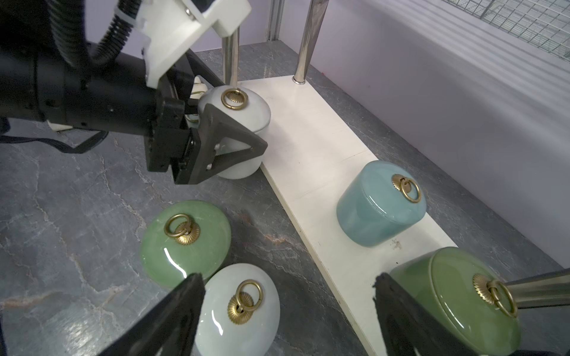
Question: How wide should I open the fingers to get around the blue-grey canister @ column 381, row 205? Measure in centimetres. Leave out the unit.
Answer: 9.7

Question: How far is the white canister @ column 252, row 115 from where the picture was taken? Measure in centimetres. Leave out the unit.
Answer: 19.6

Question: For this image, determine the depth of the green canister @ column 450, row 282. Measure in centimetres. Leave out the unit.
Answer: 16.8

